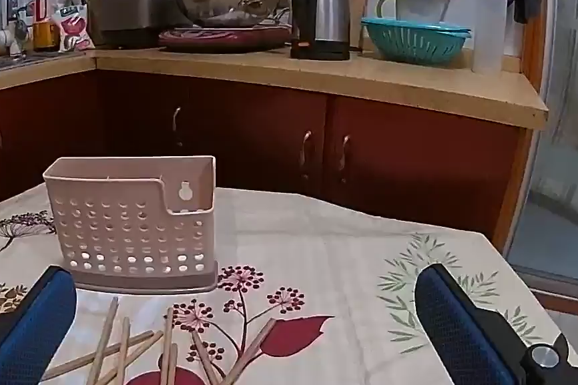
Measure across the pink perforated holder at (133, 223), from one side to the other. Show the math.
True size ≈ 16.0 cm
Edge pixels: (129, 157), (131, 293)
Size in the image = √((131 - 129)² + (293 - 157)²) = 136 px
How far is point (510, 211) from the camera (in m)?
0.68
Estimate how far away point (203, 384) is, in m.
0.33
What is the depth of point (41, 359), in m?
0.08
